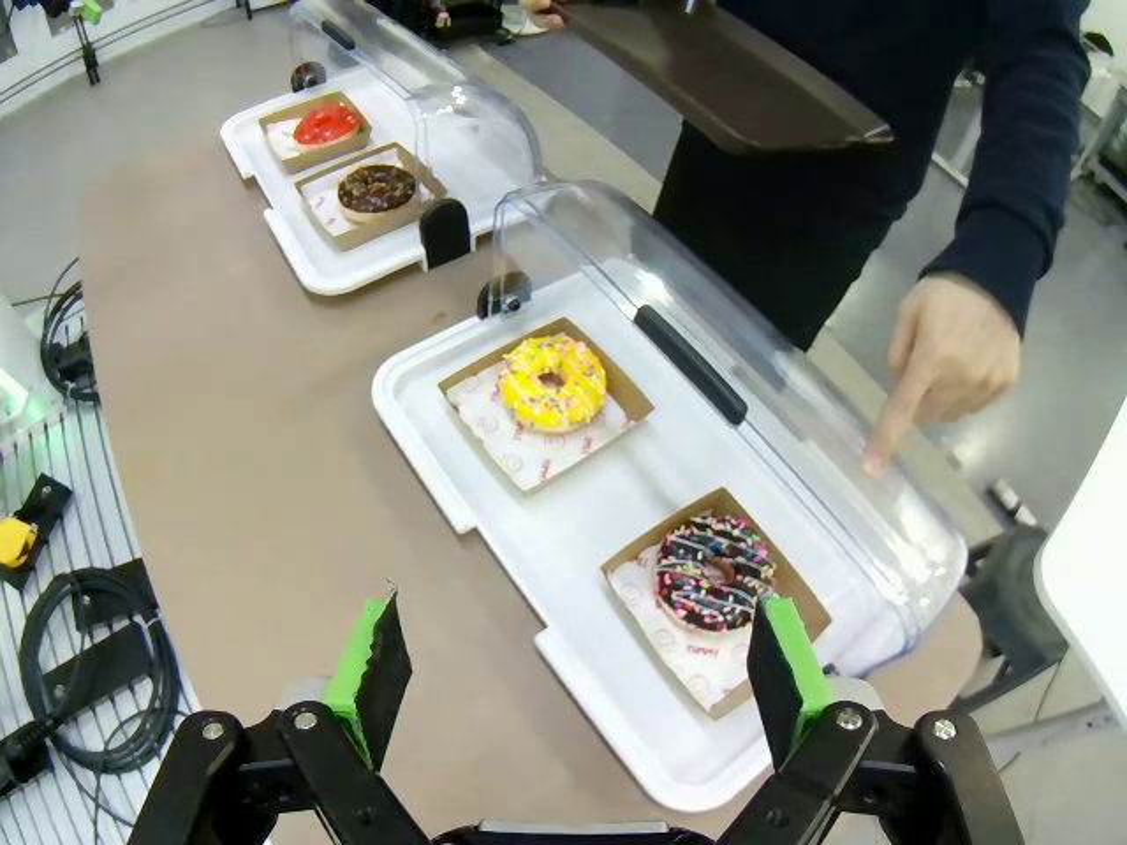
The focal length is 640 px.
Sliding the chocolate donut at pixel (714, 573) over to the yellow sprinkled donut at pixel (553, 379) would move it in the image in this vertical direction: up.
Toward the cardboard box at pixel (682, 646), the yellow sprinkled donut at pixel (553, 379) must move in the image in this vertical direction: down.
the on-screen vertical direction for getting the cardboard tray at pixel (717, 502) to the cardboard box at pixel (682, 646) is down
